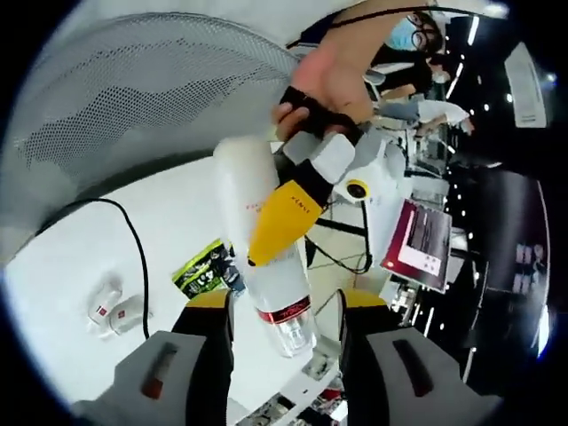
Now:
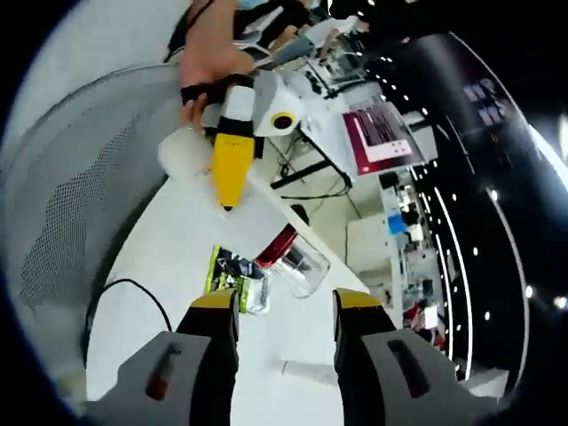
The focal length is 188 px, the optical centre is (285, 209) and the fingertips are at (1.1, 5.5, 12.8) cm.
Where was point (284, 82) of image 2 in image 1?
[384, 154]
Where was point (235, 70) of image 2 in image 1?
[349, 111]
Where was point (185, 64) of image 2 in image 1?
[306, 64]
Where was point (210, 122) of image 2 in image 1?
[295, 153]
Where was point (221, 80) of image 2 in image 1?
[331, 112]
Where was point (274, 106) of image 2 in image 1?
[360, 172]
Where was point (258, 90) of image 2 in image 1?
[358, 151]
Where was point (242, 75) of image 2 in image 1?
[352, 122]
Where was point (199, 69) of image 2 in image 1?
[316, 81]
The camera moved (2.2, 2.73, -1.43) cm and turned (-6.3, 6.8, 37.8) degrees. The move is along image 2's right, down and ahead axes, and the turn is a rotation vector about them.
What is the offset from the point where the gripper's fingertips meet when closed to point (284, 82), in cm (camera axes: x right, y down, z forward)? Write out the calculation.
Match in image 1: (384, 154)
Lens distortion: too large to triangulate
Depth by eye ≈ 17.9 cm
Right of the camera ≈ -0.1 cm
Down from the camera ≈ -14.6 cm
From the fingertips = (right, down, depth) − fingertips = (-0.1, -14.6, 17.9) − (1.1, 5.5, 12.8) = (-1.2, -20.1, 5.1) cm
Would closing now pinch that exact spot? no
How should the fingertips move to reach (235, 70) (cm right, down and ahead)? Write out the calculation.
Match in image 1: (349, 111)
Lens distortion: too large to triangulate
Depth by eye ≈ 14.4 cm
Right of the camera ≈ -4.9 cm
Down from the camera ≈ -13.8 cm
From the fingertips = (right, down, depth) − fingertips = (-4.9, -13.8, 14.4) − (1.1, 5.5, 12.8) = (-6.0, -19.3, 1.6) cm
Would closing now pinch that exact spot? no
